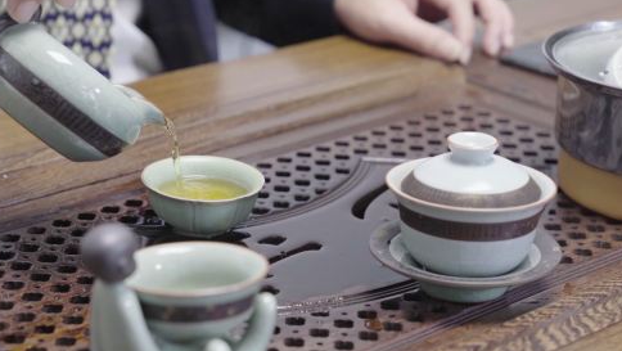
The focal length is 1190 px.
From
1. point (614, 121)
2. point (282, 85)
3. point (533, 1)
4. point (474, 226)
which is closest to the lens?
point (474, 226)

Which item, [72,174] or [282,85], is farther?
[282,85]

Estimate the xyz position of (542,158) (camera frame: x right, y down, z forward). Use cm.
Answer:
(25, -2, 131)

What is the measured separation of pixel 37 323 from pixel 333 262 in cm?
26

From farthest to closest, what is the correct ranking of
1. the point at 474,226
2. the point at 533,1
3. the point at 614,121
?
1. the point at 533,1
2. the point at 614,121
3. the point at 474,226

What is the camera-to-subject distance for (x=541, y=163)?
1296mm

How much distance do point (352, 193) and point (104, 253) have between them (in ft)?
1.66

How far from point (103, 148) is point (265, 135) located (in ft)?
1.18

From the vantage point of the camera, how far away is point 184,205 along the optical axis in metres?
1.04

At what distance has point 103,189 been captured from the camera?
1179 millimetres

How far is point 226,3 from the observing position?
2084 millimetres

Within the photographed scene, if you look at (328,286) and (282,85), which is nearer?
(328,286)

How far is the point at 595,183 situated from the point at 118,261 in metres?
0.59

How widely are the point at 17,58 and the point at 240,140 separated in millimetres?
375

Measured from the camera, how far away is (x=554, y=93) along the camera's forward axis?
1.51 metres

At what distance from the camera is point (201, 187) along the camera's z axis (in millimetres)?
1106

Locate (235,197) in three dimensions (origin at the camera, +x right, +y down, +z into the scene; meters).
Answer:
(-0.07, 0.02, 1.07)

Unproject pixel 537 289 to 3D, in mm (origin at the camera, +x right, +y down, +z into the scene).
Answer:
(189, 95, 1003)

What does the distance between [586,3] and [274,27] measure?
0.51 meters

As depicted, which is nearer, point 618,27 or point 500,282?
point 500,282

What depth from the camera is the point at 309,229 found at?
111 centimetres

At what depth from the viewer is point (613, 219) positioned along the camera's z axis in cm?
116

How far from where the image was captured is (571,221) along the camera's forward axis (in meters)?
1.16
